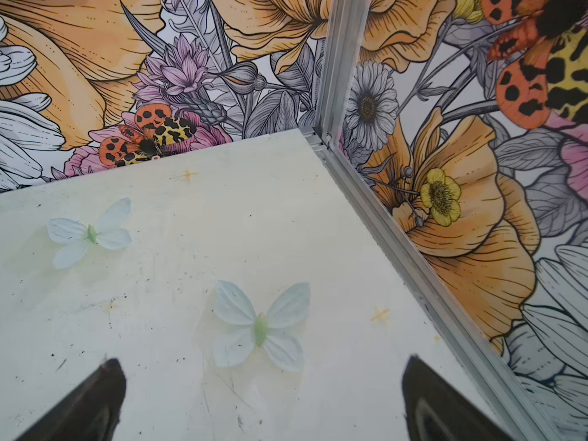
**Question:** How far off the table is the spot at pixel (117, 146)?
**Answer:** about 1.6 centimetres

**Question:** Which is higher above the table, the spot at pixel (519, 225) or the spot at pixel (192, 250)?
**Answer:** the spot at pixel (519, 225)

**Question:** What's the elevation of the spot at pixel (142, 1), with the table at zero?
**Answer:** about 18.5 centimetres

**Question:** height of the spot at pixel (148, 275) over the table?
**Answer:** about 0.0 centimetres

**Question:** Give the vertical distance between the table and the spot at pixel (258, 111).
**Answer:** about 2.4 centimetres

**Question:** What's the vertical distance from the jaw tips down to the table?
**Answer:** about 18.0 centimetres

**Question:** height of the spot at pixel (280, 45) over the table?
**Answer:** about 11.7 centimetres

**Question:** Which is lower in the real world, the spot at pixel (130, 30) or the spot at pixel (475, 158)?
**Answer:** the spot at pixel (475, 158)

